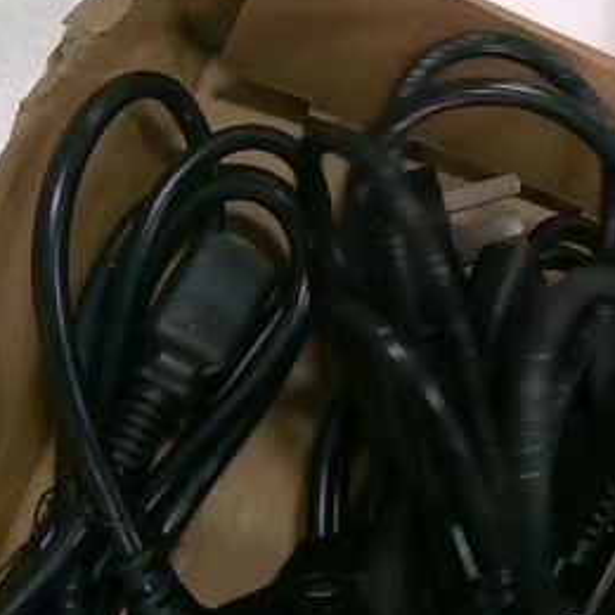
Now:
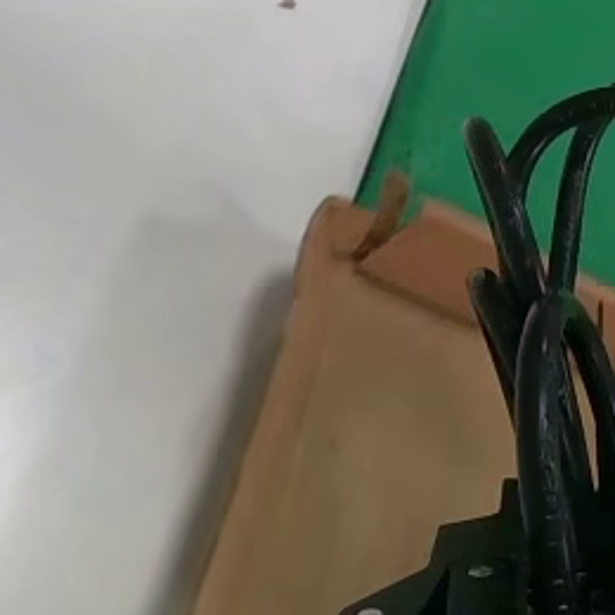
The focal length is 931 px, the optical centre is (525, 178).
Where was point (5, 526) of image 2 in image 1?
out of view
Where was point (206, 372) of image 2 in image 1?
out of view
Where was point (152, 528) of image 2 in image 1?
out of view
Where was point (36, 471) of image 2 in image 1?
out of view
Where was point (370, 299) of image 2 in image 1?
out of view
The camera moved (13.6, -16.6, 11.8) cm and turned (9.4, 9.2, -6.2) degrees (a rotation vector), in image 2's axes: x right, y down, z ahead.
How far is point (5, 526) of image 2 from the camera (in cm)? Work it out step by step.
Same point in image 1: out of view, so can't triangulate
Depth: about 26.2 cm
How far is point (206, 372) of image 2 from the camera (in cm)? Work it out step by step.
Same point in image 1: out of view, so can't triangulate
Depth: about 31.2 cm
